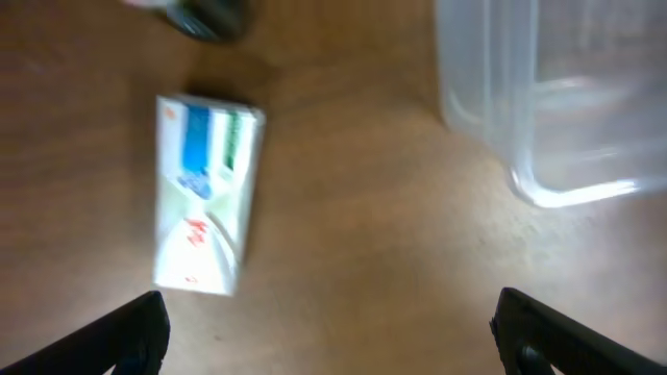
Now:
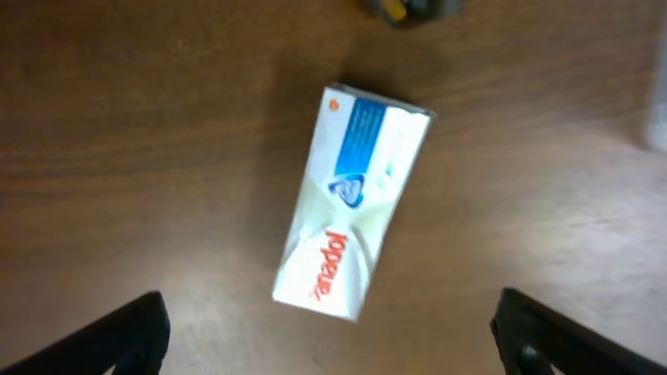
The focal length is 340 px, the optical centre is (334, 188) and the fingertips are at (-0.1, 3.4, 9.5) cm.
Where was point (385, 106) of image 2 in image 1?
[212, 110]
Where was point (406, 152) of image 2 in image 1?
[242, 147]
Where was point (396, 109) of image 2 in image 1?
[223, 112]
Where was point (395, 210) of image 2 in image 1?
[246, 196]
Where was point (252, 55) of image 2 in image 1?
[105, 72]
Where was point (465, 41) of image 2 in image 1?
[284, 49]
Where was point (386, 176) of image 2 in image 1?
[227, 168]
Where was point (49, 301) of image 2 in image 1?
out of view
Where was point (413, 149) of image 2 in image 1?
[247, 144]
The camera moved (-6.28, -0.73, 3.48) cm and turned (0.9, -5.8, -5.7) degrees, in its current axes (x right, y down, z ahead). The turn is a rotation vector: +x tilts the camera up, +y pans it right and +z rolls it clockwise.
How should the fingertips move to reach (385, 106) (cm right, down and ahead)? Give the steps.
Same point in image 1: (212, 110)
Lens distortion: small
Corrected for the turn = (212, 110) rotated by (-0.9, 5.8, 5.7) degrees = (258, 108)
Parallax in x = 258 - 385 = -127 px
Pixels from centre = 258 - 334 = -76 px
Depth = (focal length * move right - pixels from centre * move ahead) / parallax = (340 * (-6.28) - (-76) * 3.48) / (-127) = (-2135.2 - (-264.48)) / (-127) = -1870.72 / (-127) = 14.7 cm
Right of the camera = (x - centre x) * depth / focal length = (385 - 334) * 14.7 / 340 = 2.2 cm
Down from the camera = (y - centre y) * depth / focal length = (106 - 188) * 14.7 / 340 = -3.5 cm
Offset = (right, down, depth) - fingertips = (2.2, -3.5, 14.7) - (-0.1, 3.4, 9.5) = (2.3, -6.9, 5.2) cm
Between the fingers? no
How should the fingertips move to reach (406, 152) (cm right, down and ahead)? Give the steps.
Same point in image 1: (242, 147)
Lens distortion: small
Corrected for the turn = (242, 147) rotated by (-0.9, 5.8, 5.7) degrees = (282, 146)
Parallax in x = 282 - 406 = -124 px
Pixels from centre = 282 - 334 = -52 px
Depth = (focal length * move right - pixels from centre * move ahead) / parallax = (340 * (-6.28) - (-52) * 3.48) / (-124) = (-2135.2 - (-180.96)) / (-124) = -1954.24 / (-124) = 15.8 cm
Right of the camera = (x - centre x) * depth / focal length = (406 - 334) * 15.8 / 340 = 3.3 cm
Down from the camera = (y - centre y) * depth / focal length = (152 - 188) * 15.8 / 340 = -1.7 cm
Offset = (right, down, depth) - fingertips = (3.3, -1.7, 15.8) - (-0.1, 3.4, 9.5) = (3.4, -5.1, 6.3) cm
Between the fingers? no
